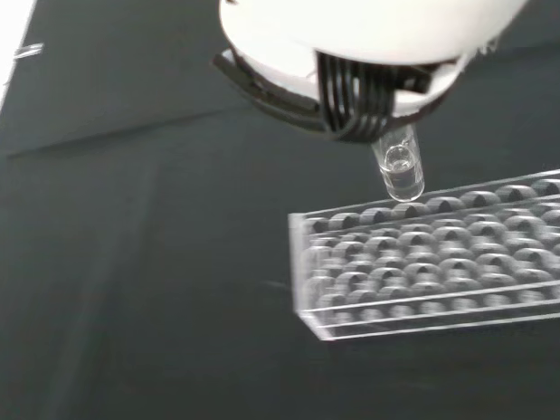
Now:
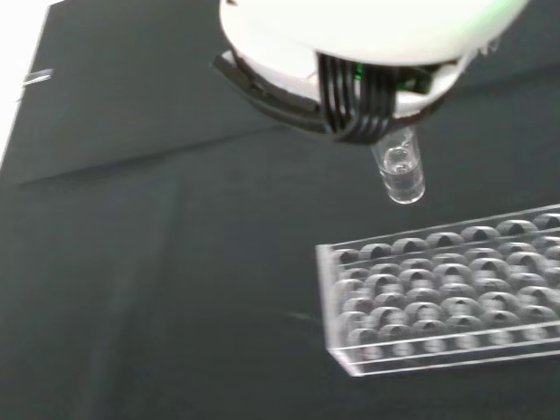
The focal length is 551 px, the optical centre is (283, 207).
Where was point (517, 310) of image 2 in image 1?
[479, 278]
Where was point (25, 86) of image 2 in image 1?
[16, 60]
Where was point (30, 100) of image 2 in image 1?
[20, 74]
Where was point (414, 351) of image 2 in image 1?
[382, 316]
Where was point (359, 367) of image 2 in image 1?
[329, 330]
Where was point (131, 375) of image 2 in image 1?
[111, 338]
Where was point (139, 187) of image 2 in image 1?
[124, 160]
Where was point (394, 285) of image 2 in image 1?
[365, 254]
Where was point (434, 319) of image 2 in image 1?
[402, 286]
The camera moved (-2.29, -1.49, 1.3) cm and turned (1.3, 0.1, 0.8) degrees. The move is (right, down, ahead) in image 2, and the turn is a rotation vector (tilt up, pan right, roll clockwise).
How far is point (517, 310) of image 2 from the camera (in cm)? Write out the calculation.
Match in image 1: (479, 278)
Lens distortion: small
With the camera's turn undone = (479, 278) rotated by (-1.3, -0.1, -0.8) degrees = (480, 288)
Disparity in x = 480 − 517 = -37 px
Pixels from centre = 480 − 283 = 197 px
Depth = (focal length × move right − pixels from centre × move ahead) ÷ disparity = (551 × (-2.29) − 197 × 1.3) ÷ (-37) = (-1261.79 − 256.1) ÷ (-37) = -1517.89 ÷ (-37) = 41.0 cm
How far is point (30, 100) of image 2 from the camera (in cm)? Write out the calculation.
Match in image 1: (20, 74)
Lens distortion: small
With the camera's turn undone = (20, 74) rotated by (-1.3, -0.1, -0.8) degrees = (18, 91)
Disparity in x = 18 − 30 = -12 px
Pixels from centre = 18 − 283 = -265 px
Depth = (focal length × move right − pixels from centre × move ahead) ÷ disparity = (551 × (-2.29) − (-265) × 1.3) ÷ (-12) = (-1261.79 − (-344.5)) ÷ (-12) = -917.29 ÷ (-12) = 76.4 cm
